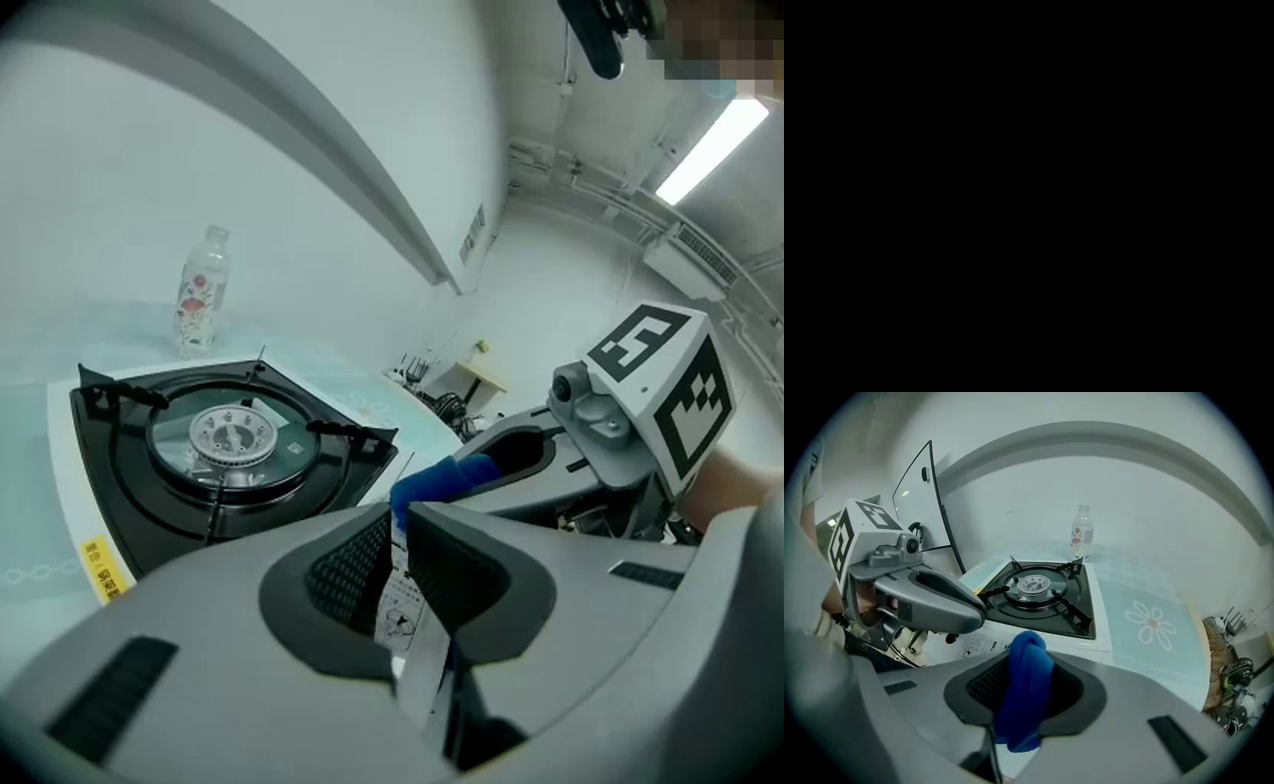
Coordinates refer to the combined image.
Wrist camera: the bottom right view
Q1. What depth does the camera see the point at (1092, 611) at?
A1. Estimated at 15.8 centimetres.

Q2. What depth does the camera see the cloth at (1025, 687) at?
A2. Estimated at 6.5 centimetres.

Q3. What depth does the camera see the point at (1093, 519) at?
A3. Estimated at 60.9 centimetres.

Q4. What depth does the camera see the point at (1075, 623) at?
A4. Estimated at 14.5 centimetres.

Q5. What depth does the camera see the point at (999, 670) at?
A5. Estimated at 7.3 centimetres.

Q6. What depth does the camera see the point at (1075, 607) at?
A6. Estimated at 14.1 centimetres.

